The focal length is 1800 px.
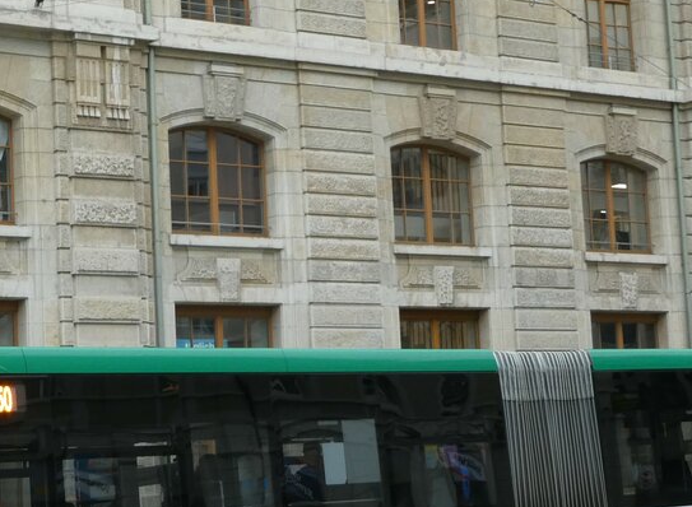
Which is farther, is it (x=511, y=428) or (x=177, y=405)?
(x=511, y=428)

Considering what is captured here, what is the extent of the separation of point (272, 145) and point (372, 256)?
7.19 ft

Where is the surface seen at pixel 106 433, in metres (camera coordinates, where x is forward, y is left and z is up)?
(16.13, 2.16, -1.63)

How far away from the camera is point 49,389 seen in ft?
51.9

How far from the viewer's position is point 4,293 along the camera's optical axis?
73.2ft

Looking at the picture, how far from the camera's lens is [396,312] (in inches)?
1022

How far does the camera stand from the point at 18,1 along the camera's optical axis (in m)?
22.7

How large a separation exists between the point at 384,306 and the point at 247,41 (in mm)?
4270

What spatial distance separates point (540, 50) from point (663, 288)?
4473 millimetres

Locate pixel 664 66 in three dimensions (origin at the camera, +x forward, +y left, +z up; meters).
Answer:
(30.02, -5.22, 3.07)

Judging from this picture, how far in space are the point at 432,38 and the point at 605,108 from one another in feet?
11.3

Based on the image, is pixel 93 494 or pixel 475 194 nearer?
pixel 93 494

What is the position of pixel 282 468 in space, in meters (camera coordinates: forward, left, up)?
(17.46, 0.62, -2.09)

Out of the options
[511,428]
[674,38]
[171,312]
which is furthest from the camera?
[674,38]

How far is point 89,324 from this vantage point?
22.7 metres

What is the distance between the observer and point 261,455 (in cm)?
1733

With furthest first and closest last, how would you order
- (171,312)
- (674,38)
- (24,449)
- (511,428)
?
(674,38) > (171,312) > (511,428) > (24,449)

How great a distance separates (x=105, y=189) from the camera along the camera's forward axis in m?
23.1

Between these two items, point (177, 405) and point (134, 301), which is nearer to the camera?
point (177, 405)

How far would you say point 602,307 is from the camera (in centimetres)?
2854

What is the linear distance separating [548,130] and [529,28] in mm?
1620

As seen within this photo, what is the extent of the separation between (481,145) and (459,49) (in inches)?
59.9

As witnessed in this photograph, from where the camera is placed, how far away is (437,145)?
27.1m
